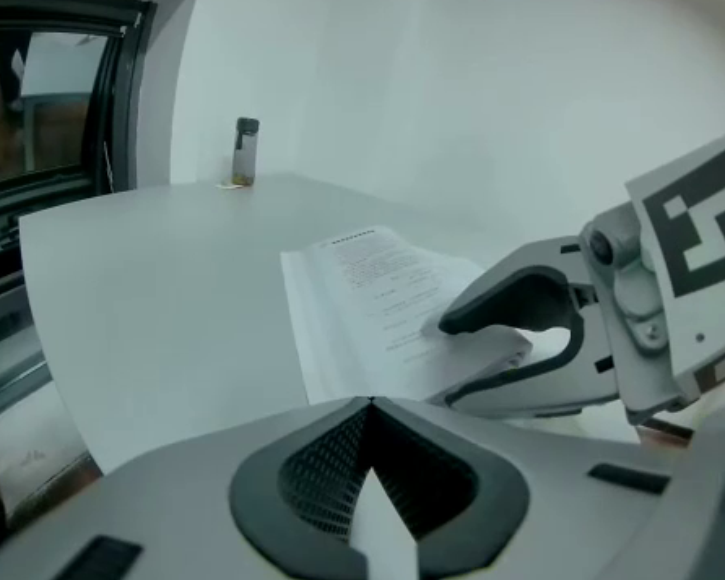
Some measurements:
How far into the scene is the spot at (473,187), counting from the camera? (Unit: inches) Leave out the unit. 32.9
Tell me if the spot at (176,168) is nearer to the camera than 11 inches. No.
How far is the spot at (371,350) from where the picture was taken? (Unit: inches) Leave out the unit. 7.5
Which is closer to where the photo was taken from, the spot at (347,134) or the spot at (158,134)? spot at (158,134)
